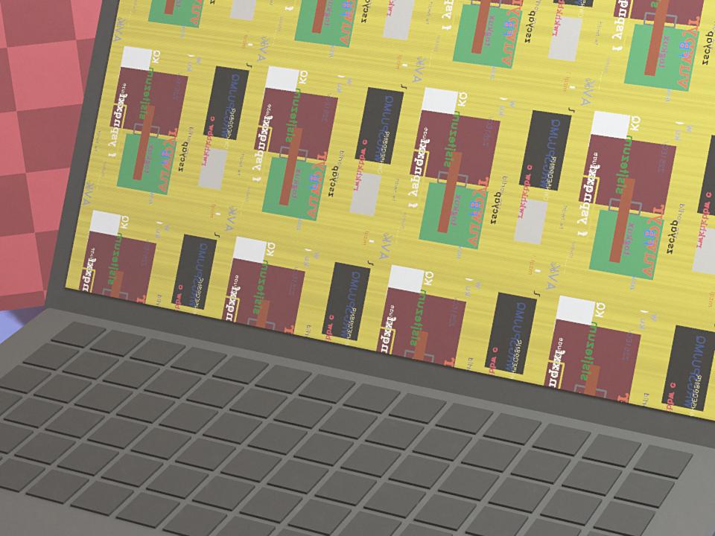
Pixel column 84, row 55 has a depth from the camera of 102 cm.
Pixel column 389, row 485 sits 67 cm from the camera.
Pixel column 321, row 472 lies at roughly 68 cm from the camera.
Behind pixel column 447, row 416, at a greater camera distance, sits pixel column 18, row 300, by 36 cm.
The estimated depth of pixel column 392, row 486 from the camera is 67 cm.
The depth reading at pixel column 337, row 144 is 76 cm.
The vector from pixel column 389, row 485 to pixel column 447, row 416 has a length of 5 cm.
